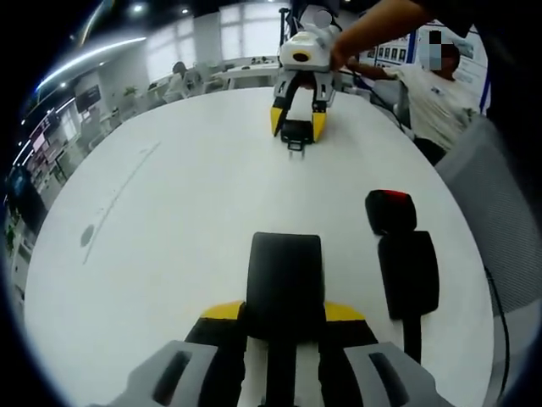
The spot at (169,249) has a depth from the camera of 15.0 cm.
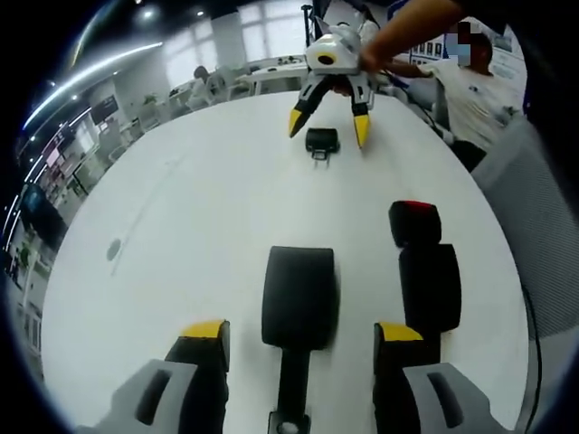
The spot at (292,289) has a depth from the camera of 12.3 cm.
